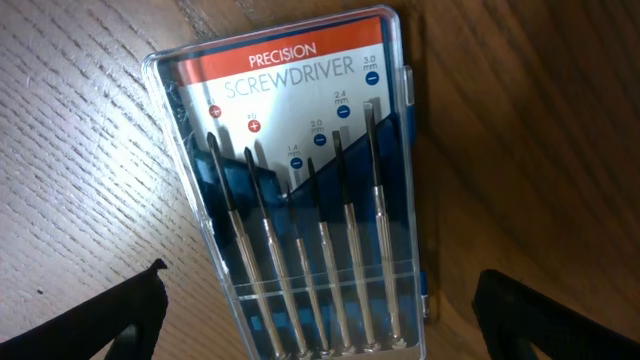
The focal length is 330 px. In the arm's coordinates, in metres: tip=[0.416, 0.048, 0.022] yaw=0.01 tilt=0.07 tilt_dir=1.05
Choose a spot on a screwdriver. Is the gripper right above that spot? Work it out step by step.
Screwdriver: at (247, 255)
Spot straight below the gripper: (313, 237)
Offset right in the picture ≈ -0.025 m
Offset up in the picture ≈ -0.007 m
Picture right, in the arm's axes = (cos(yaw), sin(yaw)) = (cos(0.01), sin(0.01)) = (1.000, 0.010)
Picture up, in the arm's axes = (-sin(yaw), cos(yaw)) = (-0.010, 1.000)
Move = offset right × picture right + offset up × picture up = -0.025 × (1.000, 0.010) + (-0.007) × (-0.010, 1.000) = (-0.025, -0.007) m
Target = tip + move = (0.416, 0.048) + (-0.025, -0.007) = (0.391, 0.041) m
Distance to move = √((-0.025)² + (-0.007)²) = 0.026 m
Lined up (within 0.02 m)? 0.026 ≥ 0.02, so no
